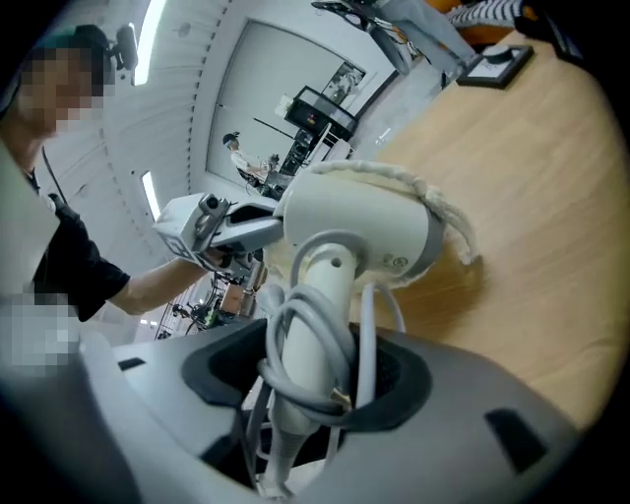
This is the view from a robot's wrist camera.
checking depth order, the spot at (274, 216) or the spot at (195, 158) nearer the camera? The spot at (274, 216)
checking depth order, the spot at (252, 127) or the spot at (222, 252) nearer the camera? The spot at (222, 252)
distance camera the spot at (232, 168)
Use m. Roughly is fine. Around 3.0 metres
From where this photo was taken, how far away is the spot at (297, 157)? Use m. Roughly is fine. Around 2.7 metres
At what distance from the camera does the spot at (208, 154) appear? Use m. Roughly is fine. Around 2.6 metres
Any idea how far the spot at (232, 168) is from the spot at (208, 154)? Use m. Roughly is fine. Around 0.7 metres
